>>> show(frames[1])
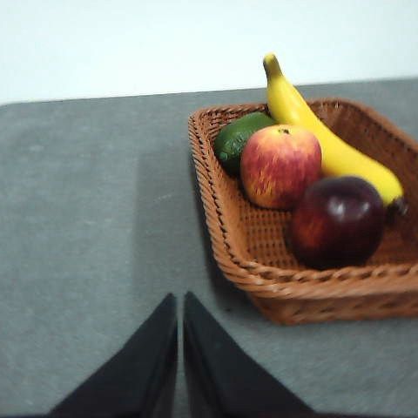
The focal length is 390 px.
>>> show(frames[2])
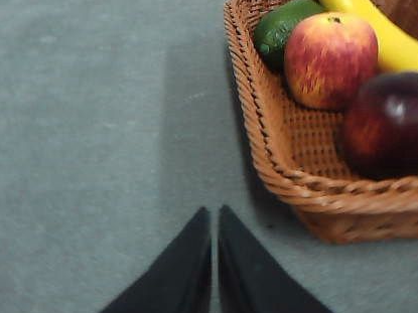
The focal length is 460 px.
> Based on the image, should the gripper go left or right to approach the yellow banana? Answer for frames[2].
right
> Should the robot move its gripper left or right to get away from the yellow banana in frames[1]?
left
